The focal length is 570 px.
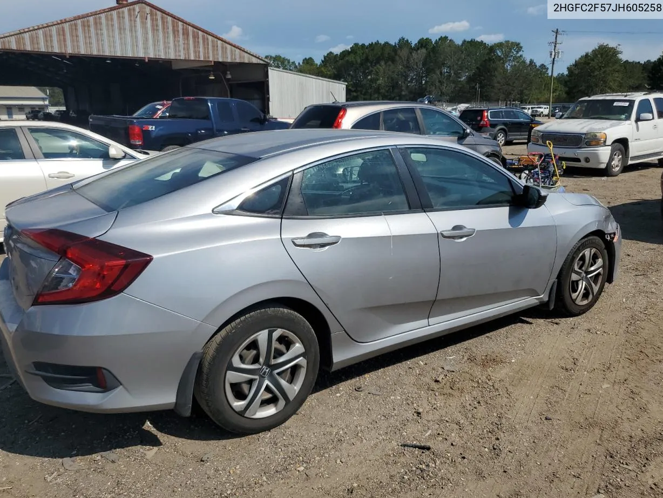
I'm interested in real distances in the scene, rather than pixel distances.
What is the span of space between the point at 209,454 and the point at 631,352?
3091 millimetres

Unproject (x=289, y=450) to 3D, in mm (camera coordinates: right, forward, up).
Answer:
(-223, 2982, -1056)

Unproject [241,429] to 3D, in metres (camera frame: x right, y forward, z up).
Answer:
(-0.48, 3.00, -0.95)

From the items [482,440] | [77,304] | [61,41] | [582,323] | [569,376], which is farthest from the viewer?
[61,41]

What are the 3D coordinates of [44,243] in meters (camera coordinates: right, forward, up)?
(-1.36, 2.69, 0.03)

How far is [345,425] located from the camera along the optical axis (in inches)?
126

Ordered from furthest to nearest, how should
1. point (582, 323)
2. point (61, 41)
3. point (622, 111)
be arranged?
point (61, 41)
point (622, 111)
point (582, 323)

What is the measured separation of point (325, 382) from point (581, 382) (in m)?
1.68

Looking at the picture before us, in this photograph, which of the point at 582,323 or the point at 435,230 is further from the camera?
the point at 582,323

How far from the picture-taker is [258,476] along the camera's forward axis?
9.06 ft

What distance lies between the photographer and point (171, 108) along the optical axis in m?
13.4

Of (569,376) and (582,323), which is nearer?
(569,376)

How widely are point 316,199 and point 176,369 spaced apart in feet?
3.88

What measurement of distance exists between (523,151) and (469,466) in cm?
1931

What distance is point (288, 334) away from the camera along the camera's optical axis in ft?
9.96

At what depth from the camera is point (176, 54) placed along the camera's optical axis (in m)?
25.4

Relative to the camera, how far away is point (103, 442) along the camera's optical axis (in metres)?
3.01

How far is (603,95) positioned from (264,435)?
14483 mm

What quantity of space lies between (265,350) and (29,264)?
122cm

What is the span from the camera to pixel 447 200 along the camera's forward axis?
150 inches

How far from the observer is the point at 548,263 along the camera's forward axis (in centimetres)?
430

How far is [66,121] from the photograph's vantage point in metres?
32.1

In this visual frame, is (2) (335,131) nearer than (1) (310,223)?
No
